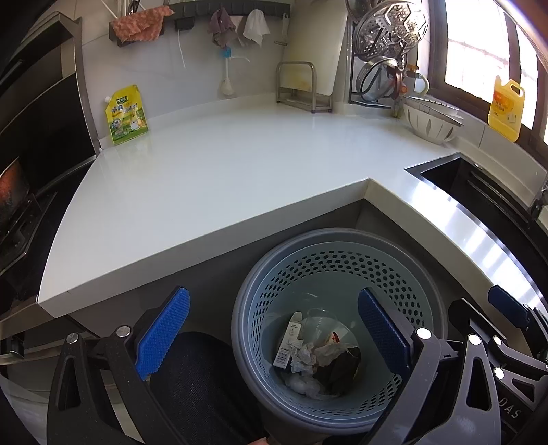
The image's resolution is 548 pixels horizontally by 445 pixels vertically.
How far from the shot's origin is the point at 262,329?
292mm

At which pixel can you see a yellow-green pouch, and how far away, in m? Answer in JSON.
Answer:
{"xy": [127, 115], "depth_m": 0.463}

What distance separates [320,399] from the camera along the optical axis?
272 mm

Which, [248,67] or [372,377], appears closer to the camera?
[372,377]

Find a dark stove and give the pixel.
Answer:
[24, 229]

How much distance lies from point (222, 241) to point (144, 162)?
280 mm

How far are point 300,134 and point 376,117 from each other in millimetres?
404

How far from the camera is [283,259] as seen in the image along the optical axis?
28.0 cm

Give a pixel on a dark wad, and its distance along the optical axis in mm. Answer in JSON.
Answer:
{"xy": [341, 371], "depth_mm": 304}

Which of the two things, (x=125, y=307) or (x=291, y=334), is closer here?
(x=125, y=307)

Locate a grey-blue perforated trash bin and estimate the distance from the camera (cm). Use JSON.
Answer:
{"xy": [329, 240], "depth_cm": 29.6}

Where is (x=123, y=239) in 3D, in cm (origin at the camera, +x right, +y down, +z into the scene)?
(-17.1, 1.1, 19.3)

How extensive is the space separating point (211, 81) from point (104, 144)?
16.26 inches

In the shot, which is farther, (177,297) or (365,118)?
(365,118)

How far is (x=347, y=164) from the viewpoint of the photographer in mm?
305

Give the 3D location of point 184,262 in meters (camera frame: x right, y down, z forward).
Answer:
(-0.094, 0.035, 0.205)

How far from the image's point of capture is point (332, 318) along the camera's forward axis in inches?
16.16

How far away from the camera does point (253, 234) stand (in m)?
0.231

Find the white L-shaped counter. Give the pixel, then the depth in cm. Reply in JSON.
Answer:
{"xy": [223, 164], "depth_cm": 30.6}

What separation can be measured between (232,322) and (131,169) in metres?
0.335

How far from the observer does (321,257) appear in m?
0.318

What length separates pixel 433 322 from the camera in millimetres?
196
